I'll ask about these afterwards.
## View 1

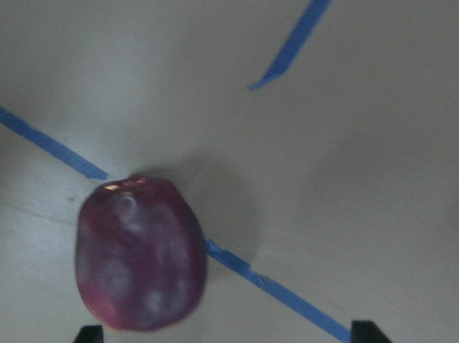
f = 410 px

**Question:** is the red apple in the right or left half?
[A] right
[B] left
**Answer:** [B]

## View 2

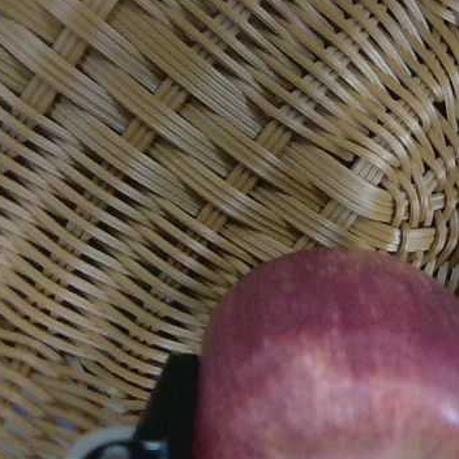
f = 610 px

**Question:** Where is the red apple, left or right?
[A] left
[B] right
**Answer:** [B]

